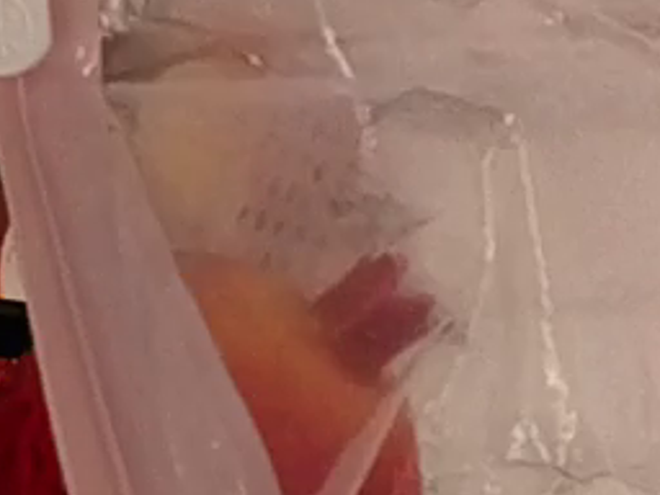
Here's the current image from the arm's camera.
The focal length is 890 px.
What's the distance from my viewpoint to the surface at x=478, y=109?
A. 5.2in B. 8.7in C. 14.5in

C

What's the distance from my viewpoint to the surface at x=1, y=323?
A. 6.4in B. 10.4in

A

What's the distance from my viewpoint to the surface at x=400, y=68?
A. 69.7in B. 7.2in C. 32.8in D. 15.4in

D

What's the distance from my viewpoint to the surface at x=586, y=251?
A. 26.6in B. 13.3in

B

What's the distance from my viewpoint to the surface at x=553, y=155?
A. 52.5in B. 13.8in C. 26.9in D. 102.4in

B

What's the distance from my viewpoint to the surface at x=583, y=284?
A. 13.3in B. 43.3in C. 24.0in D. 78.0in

A

